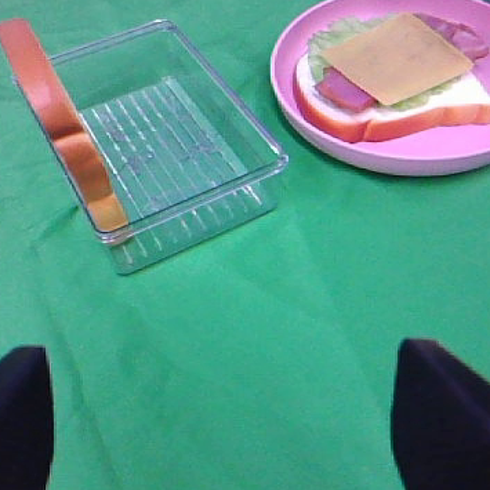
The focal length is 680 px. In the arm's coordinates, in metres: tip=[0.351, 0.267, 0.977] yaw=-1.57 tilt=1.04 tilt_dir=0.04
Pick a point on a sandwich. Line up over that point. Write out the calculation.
Sandwich: pixel (392, 76)
Spot straight below the gripper: below the picture
Gap right in the picture ≈ 0.118 m
Gap up in the picture ≈ 0.340 m
Picture right, in the arm's axes = (cos(yaw), sin(yaw)) = (cos(-1.57), sin(-1.57)) = (0.001, -1.000)
Picture up, in the arm's axes = (-sin(yaw), cos(yaw)) = (1.000, 0.001)
Move = gap right × picture right + gap up × picture up = 0.118 × (0.001, -1.000) + 0.340 × (1.000, 0.001) = (0.340, -0.118) m
New position = tip + move = (0.351, 0.267) + (0.340, -0.118) = (0.691, 0.149) m
Length of the move = √(0.340² + (-0.118)²) = 0.360 m
Lined up before moving (within 0.02 m)? 0.360 ≥ 0.02, so no
